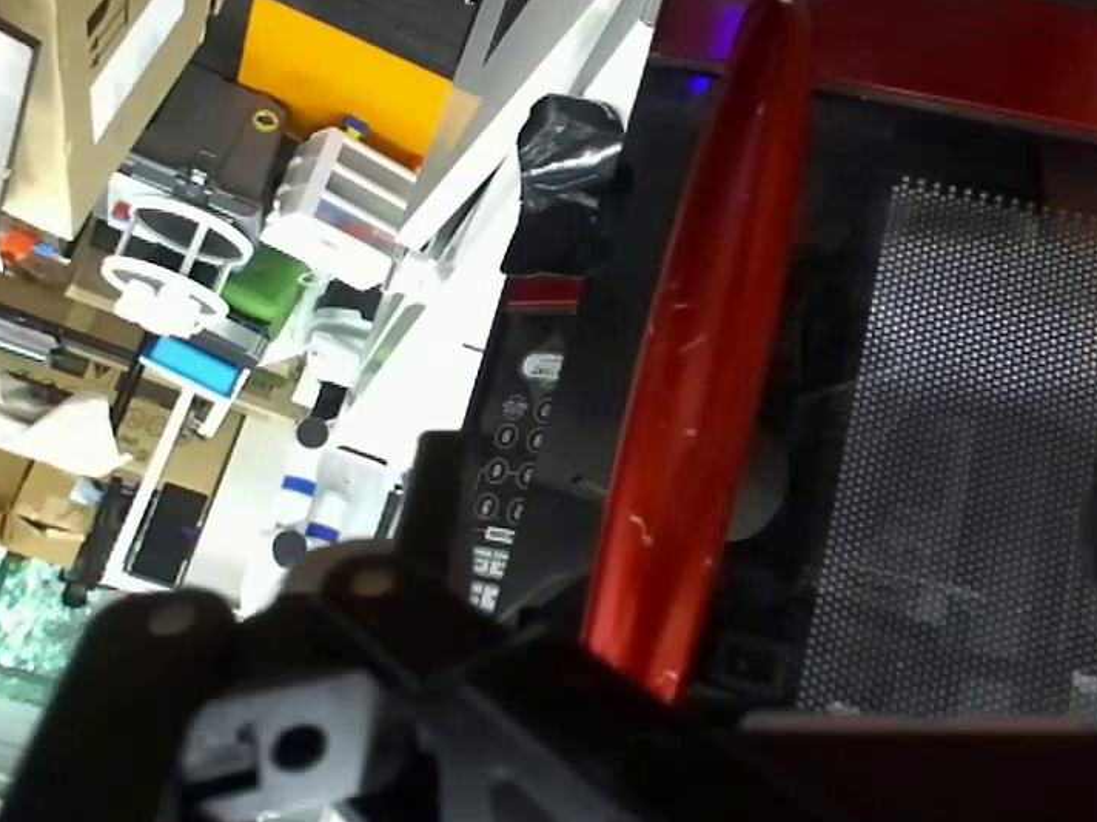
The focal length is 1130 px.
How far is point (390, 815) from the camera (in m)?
0.11
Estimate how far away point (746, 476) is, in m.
0.28
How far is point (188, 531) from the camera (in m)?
3.73
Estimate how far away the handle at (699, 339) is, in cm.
24.2
